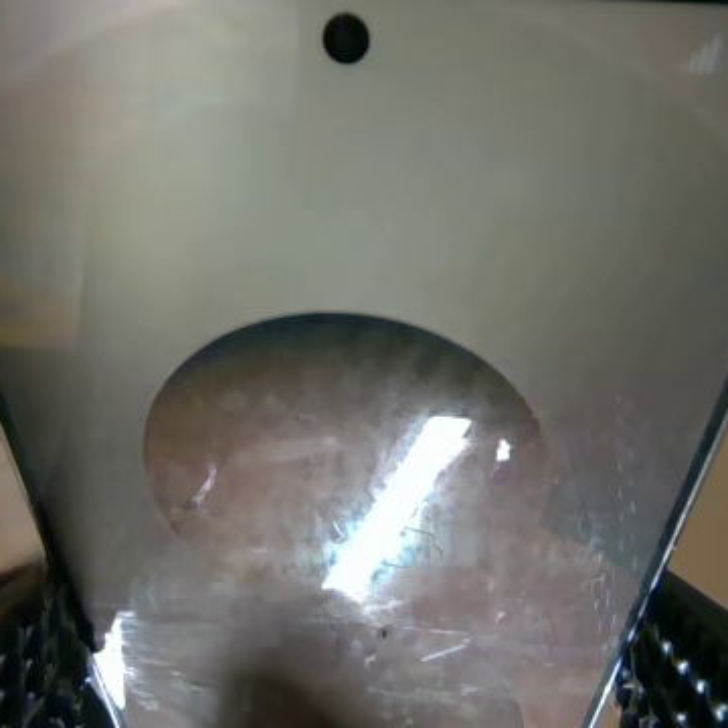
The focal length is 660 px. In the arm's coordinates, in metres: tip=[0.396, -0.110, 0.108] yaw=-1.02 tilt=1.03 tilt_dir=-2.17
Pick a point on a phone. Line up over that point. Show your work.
Phone: pixel (367, 243)
Spot straight below the gripper: (362, 596)
Gap right in the picture ≈ 0.022 m
Gap up in the picture ≈ 0.036 m
Picture right, in the arm's axes = (cos(yaw), sin(yaw)) = (cos(-1.02), sin(-1.02)) = (0.523, -0.852)
Picture up, in the arm's axes = (-sin(yaw), cos(yaw)) = (0.852, 0.523)
Move = gap right * picture right + gap up * picture up = 0.022 * (0.523, -0.852) + 0.036 * (0.852, 0.523) = (0.042, 0.000) m
New position = tip + move = (0.396, -0.110) + (0.042, 0.000) = (0.438, -0.110) m
Distance to move = sqrt(0.042^2 + 0.000^2) = 0.042 m
Lined up before moving (within 0.02 m)? 0.042 >= 0.02, so no
